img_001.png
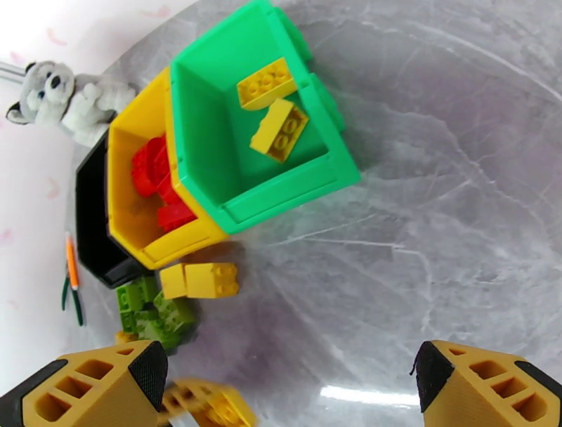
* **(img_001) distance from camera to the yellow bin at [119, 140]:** 11.9 inches
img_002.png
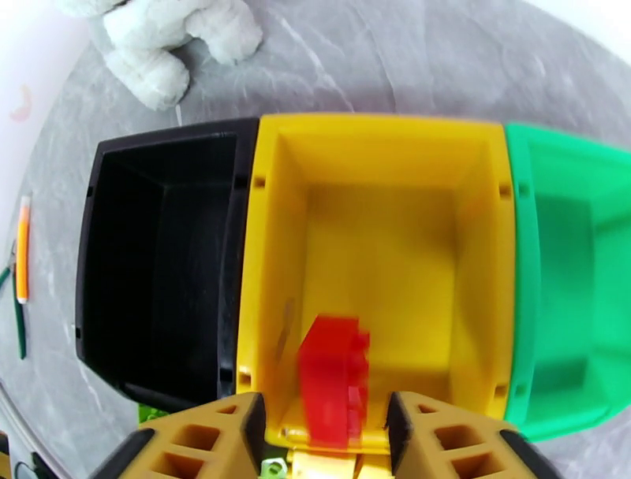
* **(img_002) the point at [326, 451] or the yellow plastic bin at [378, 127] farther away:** the point at [326, 451]
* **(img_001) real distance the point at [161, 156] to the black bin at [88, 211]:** 7.2 inches
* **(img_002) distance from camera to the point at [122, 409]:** 9.0 inches
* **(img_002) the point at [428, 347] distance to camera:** 7.7 inches
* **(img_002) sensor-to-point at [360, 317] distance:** 8.1 inches
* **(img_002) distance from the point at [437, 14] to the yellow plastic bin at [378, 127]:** 7.5 inches
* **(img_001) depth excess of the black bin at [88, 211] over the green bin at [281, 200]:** 5.1 inches
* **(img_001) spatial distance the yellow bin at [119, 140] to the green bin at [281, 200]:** 8.9 inches
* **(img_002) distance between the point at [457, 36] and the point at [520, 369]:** 10.1 inches
